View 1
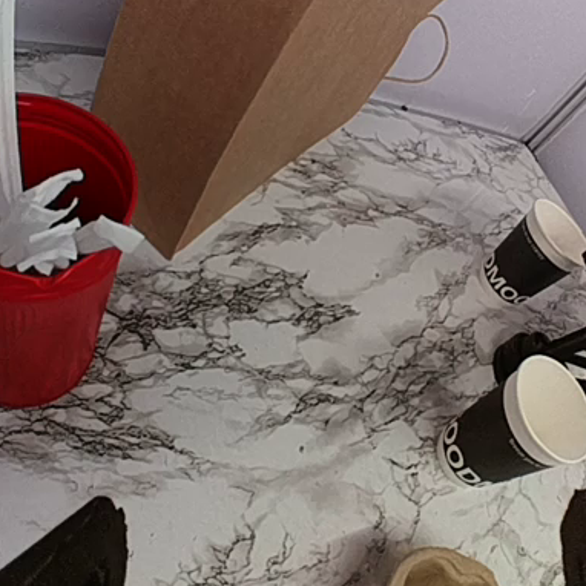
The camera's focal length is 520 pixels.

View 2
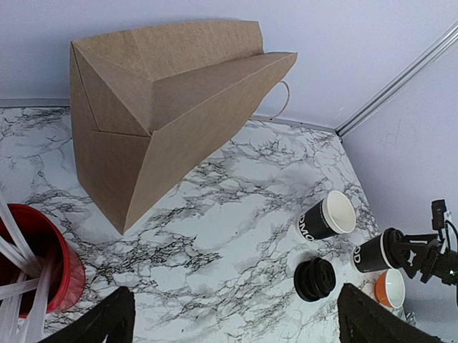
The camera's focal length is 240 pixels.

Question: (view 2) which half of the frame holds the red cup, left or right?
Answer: Left.

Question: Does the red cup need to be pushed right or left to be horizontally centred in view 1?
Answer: Right.

